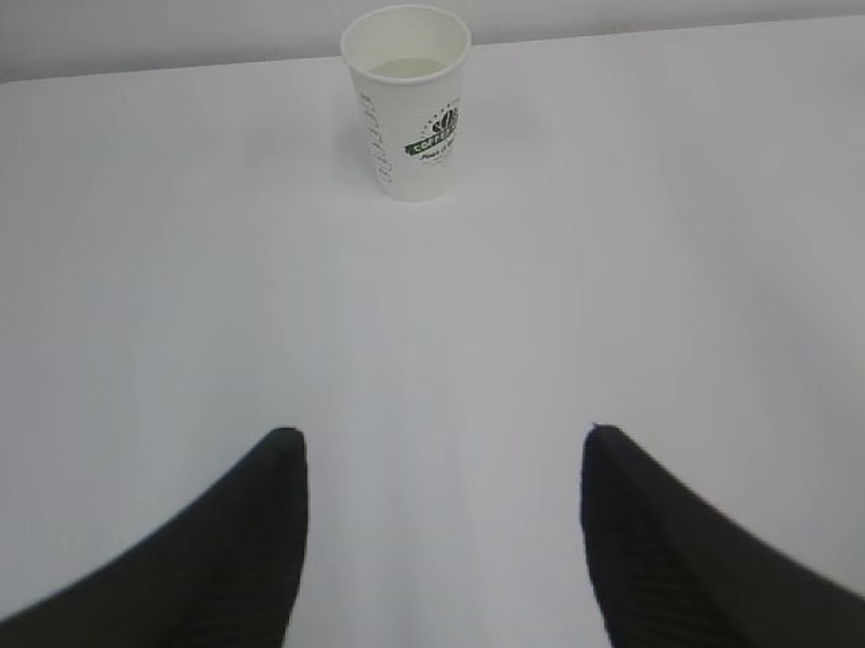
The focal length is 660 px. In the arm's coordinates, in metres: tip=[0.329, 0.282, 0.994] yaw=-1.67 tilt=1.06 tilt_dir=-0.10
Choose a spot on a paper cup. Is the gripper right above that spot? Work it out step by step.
Paper cup: at (407, 101)
Where the gripper would land: below the picture
Offset right in the picture ~ -0.021 m
Offset up in the picture ~ 0.319 m
Picture right, in the arm's axes = (cos(yaw), sin(yaw)) = (cos(-1.67), sin(-1.67)) = (-0.099, -0.995)
Picture up, in the arm's axes = (-sin(yaw), cos(yaw)) = (0.995, -0.099)
Move = offset right * picture right + offset up * picture up = -0.021 * (-0.099, -0.995) + 0.319 * (0.995, -0.099) = (0.319, -0.011) m
New position = tip + move = (0.329, 0.282) + (0.319, -0.011) = (0.648, 0.271) m
Length of the move = sqrt(0.319**2 + (-0.011)**2) = 0.319 m
Lined up (within 0.02 m)? 0.319 >= 0.02, so no
